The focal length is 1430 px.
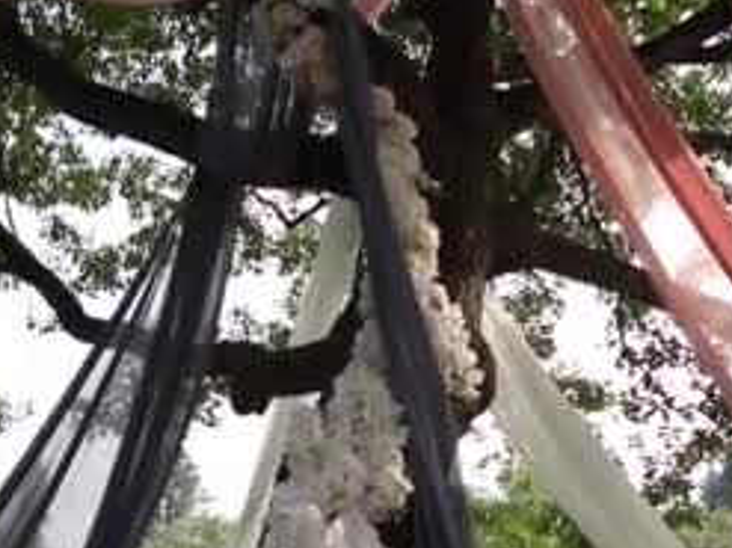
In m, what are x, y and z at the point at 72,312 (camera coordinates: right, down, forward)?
(-0.80, 0.11, 3.87)

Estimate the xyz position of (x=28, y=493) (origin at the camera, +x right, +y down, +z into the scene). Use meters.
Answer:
(-0.54, 0.35, 2.26)

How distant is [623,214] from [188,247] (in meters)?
0.84

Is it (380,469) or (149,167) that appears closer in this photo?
(380,469)

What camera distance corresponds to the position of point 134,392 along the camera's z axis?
7.49 ft

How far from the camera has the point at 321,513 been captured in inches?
92.9

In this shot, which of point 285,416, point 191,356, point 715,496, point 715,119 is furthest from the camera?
point 715,496

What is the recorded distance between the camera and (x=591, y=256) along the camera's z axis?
144 inches

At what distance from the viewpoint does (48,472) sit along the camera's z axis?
225cm

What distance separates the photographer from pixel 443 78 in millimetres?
3231

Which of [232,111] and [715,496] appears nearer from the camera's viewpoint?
[232,111]

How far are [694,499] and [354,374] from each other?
3593mm

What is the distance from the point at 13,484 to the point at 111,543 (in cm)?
22

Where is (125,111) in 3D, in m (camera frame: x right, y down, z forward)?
(-0.53, -0.36, 3.16)

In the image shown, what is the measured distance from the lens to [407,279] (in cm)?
238

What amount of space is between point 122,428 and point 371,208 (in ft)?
1.87

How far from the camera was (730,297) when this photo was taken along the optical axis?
103 inches

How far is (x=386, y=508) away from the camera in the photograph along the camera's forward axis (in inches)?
96.0

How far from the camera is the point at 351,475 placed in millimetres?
2405

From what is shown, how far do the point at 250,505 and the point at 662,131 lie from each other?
6.98 feet

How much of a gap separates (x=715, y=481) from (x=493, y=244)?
3.53m

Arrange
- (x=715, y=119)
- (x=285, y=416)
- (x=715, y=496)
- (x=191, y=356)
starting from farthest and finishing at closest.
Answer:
(x=715, y=496), (x=715, y=119), (x=285, y=416), (x=191, y=356)
